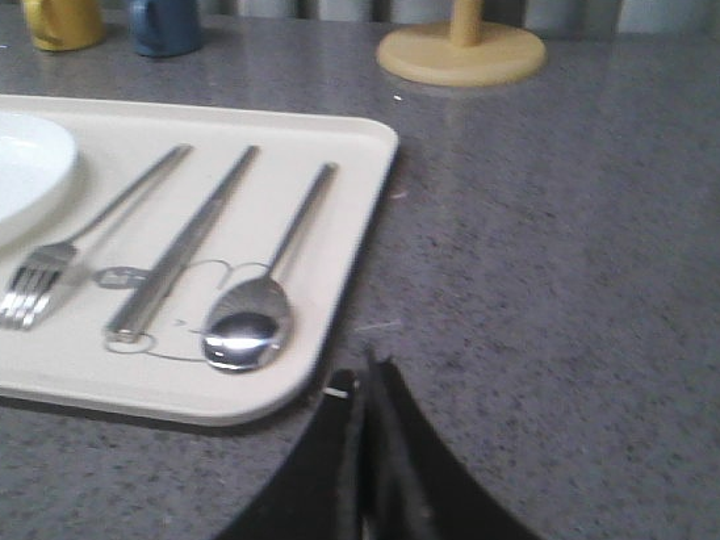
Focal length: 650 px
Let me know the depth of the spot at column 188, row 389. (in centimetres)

26.3 cm.

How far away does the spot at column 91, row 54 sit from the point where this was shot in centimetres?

60.1 cm.

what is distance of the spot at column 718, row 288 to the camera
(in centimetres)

30.9 cm.

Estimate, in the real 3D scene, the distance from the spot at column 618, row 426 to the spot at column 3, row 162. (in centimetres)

39.2 cm.

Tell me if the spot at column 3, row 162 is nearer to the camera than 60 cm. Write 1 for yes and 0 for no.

1

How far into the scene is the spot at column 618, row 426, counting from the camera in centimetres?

24.7 cm.

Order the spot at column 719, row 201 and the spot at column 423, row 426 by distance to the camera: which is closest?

The spot at column 423, row 426.

